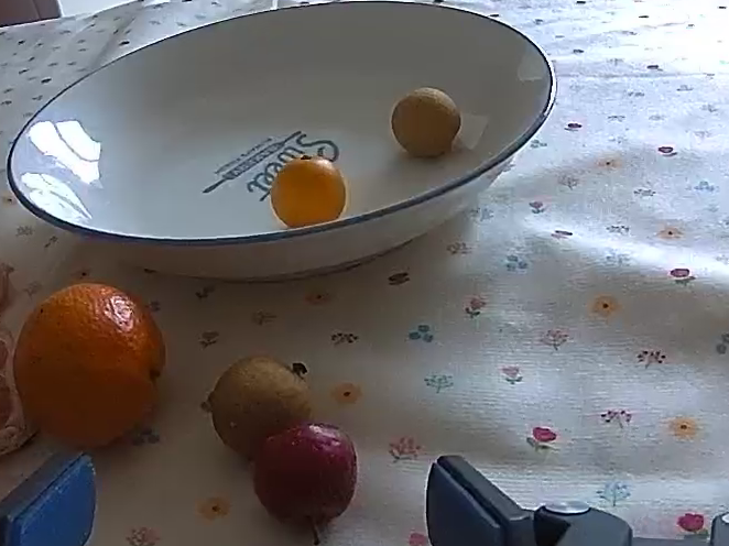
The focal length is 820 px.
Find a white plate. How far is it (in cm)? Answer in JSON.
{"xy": [158, 156], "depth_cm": 34.9}
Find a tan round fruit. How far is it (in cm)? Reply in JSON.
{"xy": [256, 400], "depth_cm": 19.8}
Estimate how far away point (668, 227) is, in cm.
25.0
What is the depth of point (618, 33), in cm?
40.0
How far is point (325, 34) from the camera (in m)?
0.375
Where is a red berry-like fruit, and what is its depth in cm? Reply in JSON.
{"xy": [304, 469], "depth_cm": 17.8}
